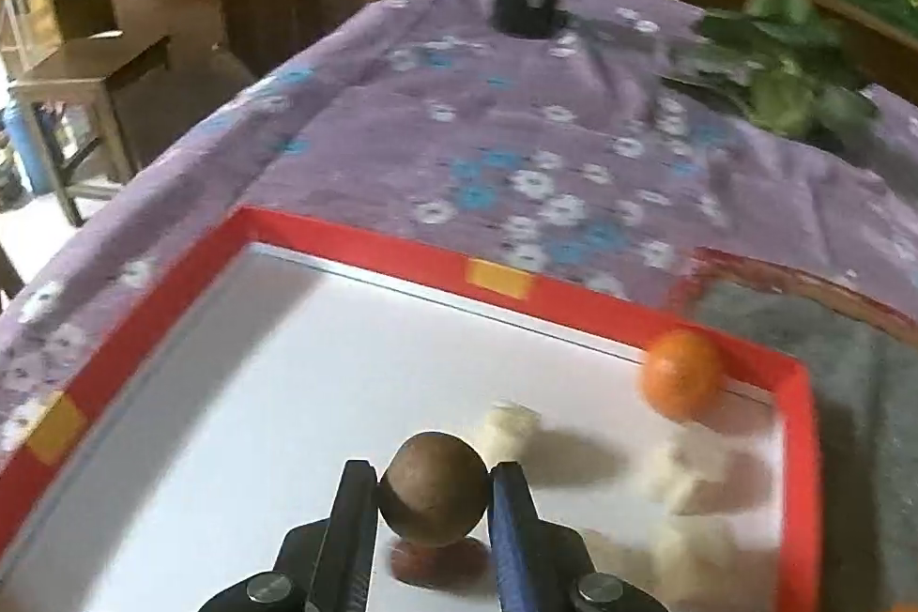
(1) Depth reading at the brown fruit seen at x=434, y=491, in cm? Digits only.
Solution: 11.4
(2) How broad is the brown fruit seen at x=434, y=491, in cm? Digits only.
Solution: 2.2
